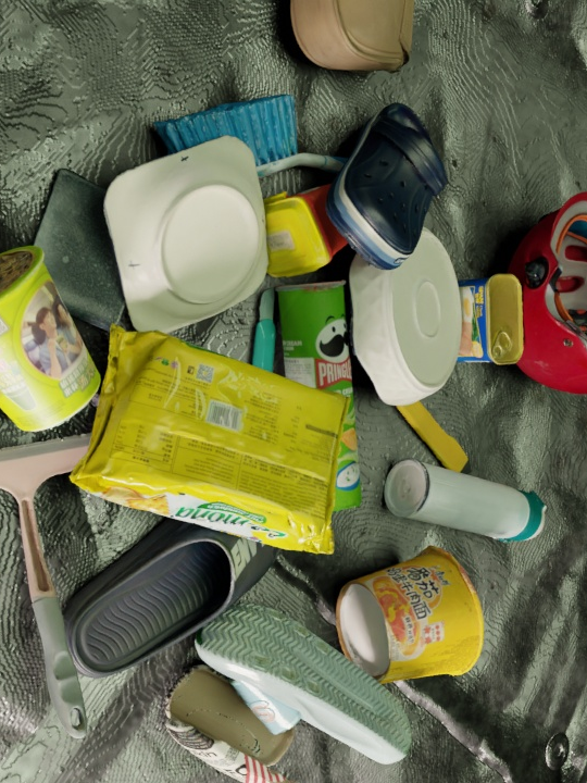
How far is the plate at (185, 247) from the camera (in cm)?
90.9
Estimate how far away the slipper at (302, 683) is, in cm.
98.5
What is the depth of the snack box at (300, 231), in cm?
99.2
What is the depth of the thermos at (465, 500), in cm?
117.0
